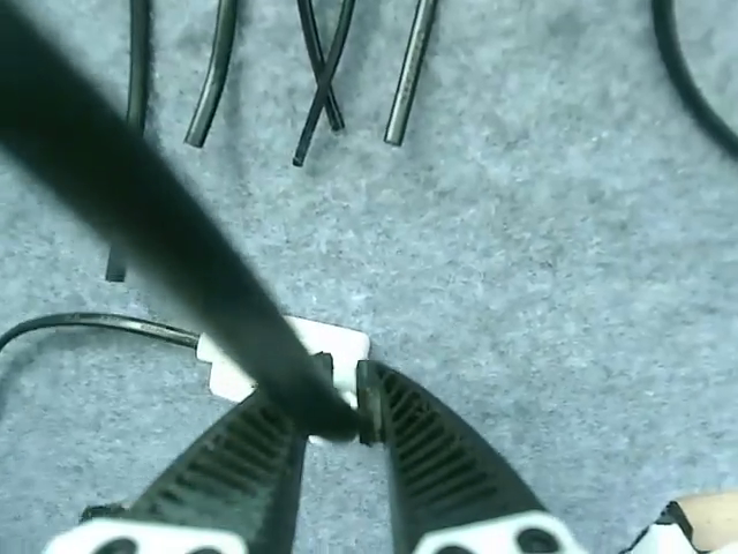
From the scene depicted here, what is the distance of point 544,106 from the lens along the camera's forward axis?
150 mm

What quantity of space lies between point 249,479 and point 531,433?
0.13m

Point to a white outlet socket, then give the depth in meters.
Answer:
(334,343), 0.171 meters

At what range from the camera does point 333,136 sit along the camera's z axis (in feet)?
0.52

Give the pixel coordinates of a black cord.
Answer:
(151, 219)

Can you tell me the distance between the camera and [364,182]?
0.534 ft

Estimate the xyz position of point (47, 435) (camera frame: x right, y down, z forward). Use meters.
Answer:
(-0.135, 0.064, 0.211)

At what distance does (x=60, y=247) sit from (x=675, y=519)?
239 millimetres

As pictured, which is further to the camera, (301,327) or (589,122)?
(301,327)

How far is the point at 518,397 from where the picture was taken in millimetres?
182

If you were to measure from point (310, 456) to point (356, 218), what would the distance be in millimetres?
96

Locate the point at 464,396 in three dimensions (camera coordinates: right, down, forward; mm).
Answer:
(29, 42, 185)

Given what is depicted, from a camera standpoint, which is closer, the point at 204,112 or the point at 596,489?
the point at 204,112

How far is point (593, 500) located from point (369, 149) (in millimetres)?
149

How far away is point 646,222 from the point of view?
15.8 cm

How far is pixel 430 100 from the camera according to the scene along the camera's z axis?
6.01 inches

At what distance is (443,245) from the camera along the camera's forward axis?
0.547 ft

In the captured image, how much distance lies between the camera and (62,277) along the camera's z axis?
18.6 cm

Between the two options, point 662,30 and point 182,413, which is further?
point 182,413
